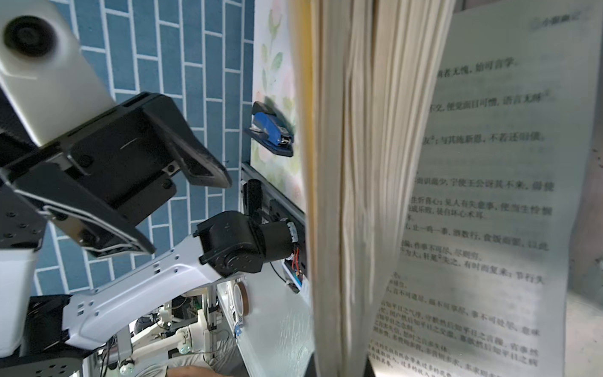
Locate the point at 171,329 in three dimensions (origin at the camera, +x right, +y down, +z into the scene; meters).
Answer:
(-0.519, 0.545, 1.232)

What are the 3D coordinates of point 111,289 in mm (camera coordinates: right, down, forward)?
(-246, 125, 408)

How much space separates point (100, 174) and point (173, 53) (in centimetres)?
51.4

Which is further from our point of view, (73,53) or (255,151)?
(255,151)

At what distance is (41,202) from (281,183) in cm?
40.2

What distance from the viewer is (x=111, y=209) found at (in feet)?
0.544

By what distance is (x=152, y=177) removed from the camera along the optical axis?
0.219 meters

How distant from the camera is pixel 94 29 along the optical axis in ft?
1.858

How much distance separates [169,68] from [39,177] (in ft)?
1.754

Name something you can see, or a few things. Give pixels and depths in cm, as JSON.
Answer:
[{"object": "blue stapler", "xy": [271, 133], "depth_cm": 51.2}]

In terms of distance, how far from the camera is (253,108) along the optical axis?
581mm

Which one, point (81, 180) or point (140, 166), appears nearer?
point (81, 180)

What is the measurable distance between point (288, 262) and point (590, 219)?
1.408ft

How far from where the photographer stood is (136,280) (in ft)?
1.341

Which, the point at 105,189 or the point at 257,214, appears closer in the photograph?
the point at 105,189

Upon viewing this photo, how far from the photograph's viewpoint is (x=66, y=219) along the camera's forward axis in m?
0.174

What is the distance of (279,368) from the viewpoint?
636 millimetres

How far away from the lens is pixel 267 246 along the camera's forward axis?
459mm
